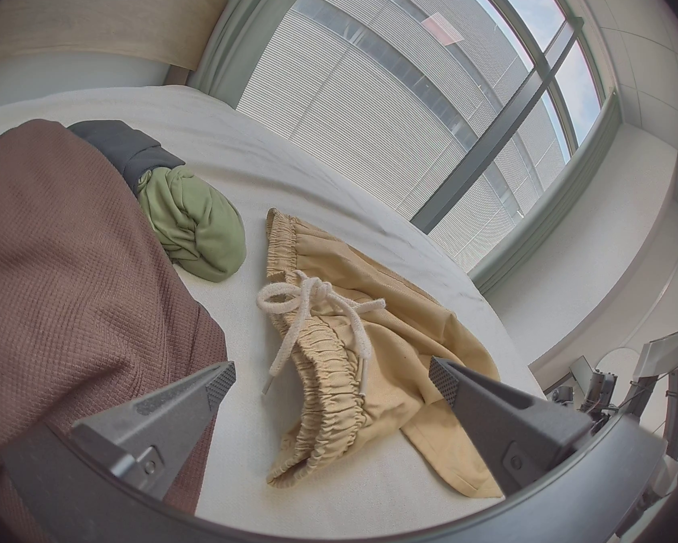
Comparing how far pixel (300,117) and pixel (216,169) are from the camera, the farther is pixel (300,117).
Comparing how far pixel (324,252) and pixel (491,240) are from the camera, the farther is pixel (491,240).
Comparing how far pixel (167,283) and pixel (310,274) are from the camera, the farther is pixel (310,274).
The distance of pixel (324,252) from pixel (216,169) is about two hundred thirty-five millimetres.
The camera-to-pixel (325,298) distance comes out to one hundred sixty-three millimetres.
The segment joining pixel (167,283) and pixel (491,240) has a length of two thousand fifty-three millimetres.
